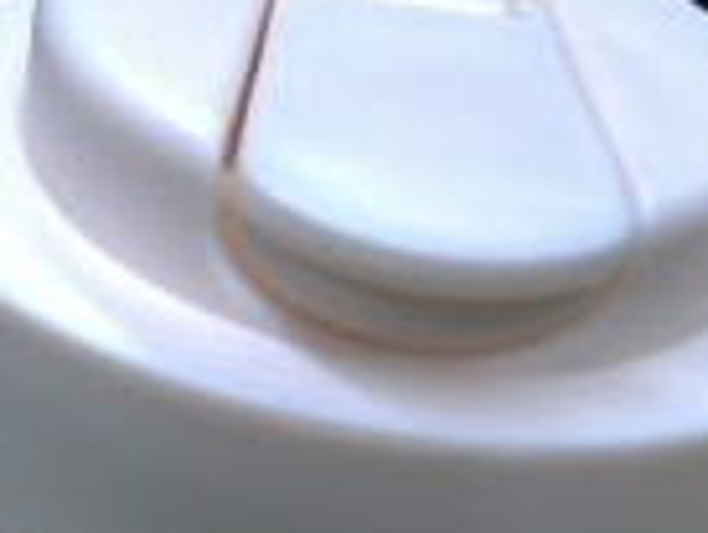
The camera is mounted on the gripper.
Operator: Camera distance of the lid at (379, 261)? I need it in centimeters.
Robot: Its depth is about 6.5 centimeters.
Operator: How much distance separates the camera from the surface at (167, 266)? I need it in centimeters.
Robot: Roughly 7.1 centimeters.
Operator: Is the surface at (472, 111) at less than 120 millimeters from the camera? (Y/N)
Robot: Y
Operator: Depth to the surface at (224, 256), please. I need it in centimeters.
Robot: Somewhere near 6.9 centimeters.
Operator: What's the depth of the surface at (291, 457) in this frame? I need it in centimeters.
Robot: Its depth is about 6.5 centimeters.
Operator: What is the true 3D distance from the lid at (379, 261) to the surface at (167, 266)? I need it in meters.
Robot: 0.015 meters or so.
